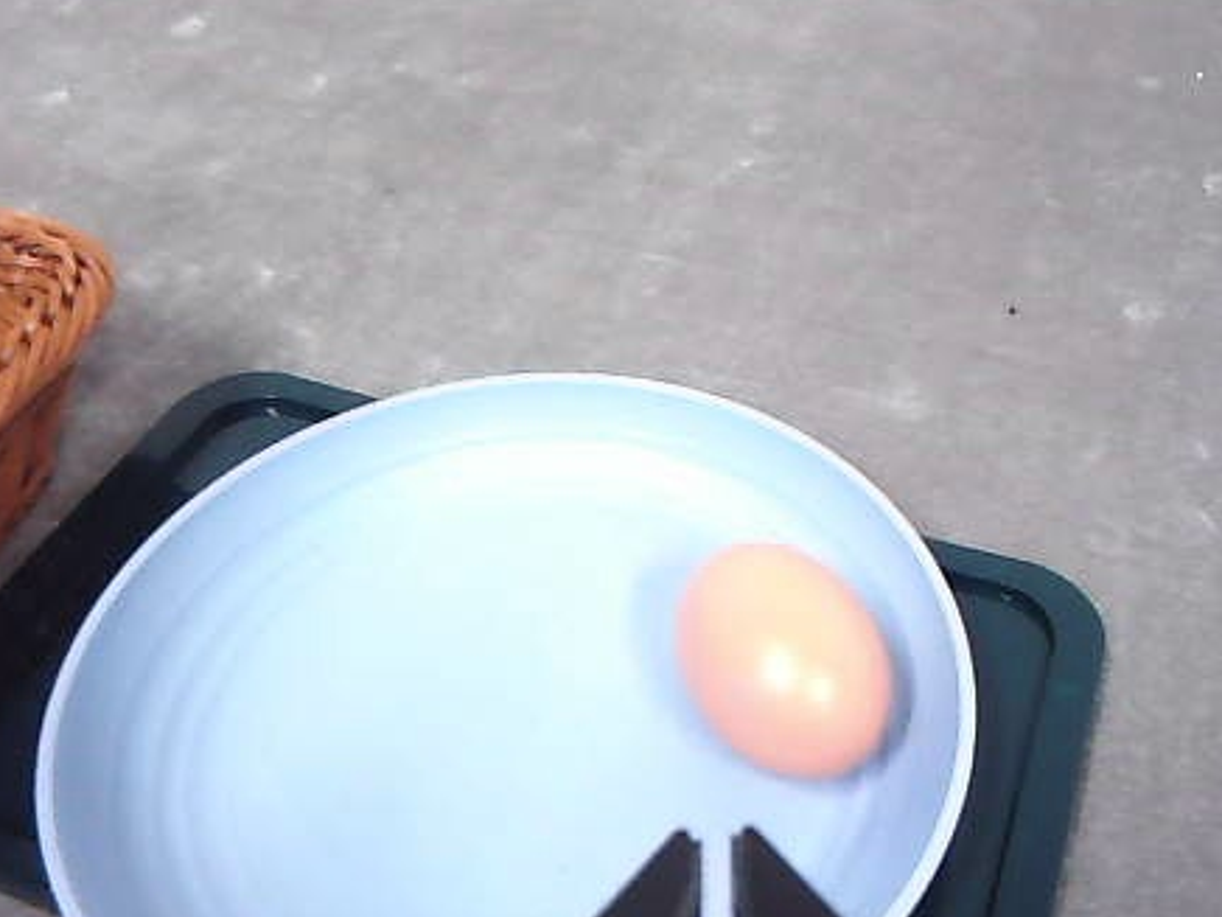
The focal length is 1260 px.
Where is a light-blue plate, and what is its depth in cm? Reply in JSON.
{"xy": [371, 736], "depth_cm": 29.4}
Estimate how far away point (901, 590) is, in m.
0.296
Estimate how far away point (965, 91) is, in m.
0.495
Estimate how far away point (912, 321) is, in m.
0.404
